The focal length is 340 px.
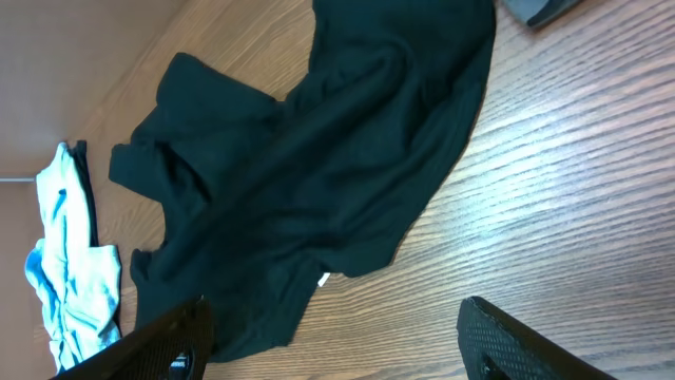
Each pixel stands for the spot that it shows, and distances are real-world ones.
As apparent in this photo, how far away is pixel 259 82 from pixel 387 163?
0.663 feet

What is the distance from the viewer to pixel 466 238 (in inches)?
10.42

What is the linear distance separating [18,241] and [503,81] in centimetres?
117.6

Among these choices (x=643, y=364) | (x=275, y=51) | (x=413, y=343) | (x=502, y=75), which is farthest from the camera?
(x=275, y=51)

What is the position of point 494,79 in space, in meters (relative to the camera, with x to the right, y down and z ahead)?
(0.121, -0.083, 0.259)

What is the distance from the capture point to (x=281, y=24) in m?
0.394

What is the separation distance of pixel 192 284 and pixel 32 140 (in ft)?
1.972

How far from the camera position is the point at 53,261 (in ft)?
2.239

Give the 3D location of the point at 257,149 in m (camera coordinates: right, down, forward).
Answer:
(-0.087, -0.044, 0.387)

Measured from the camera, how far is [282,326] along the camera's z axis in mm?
368

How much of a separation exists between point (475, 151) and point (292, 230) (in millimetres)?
198

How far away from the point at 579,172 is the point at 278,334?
31.5 cm

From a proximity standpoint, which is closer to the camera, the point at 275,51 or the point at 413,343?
the point at 413,343

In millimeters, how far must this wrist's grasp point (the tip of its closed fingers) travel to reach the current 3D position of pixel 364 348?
245

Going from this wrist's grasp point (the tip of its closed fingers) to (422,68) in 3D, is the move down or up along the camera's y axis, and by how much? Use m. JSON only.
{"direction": "up", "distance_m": 0.126}

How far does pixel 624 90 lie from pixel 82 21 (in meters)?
0.653

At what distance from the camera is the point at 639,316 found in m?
0.205

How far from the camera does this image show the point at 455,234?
270 millimetres

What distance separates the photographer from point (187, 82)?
1.614 ft

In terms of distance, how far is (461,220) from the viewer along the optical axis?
26.8 centimetres

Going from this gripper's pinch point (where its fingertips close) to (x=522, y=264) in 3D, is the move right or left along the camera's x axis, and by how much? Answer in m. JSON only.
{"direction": "right", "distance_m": 0.134}

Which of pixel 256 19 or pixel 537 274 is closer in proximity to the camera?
pixel 537 274

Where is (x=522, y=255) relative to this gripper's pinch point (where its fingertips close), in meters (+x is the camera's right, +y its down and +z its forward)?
(0.134, 0.013, 0.148)

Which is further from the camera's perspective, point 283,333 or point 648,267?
point 283,333

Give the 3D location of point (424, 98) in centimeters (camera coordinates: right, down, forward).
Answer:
(7.0, -7.0, 26.6)

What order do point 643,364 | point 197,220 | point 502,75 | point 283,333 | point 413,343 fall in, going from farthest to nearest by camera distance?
1. point 197,220
2. point 283,333
3. point 413,343
4. point 502,75
5. point 643,364

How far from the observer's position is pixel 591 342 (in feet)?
0.714
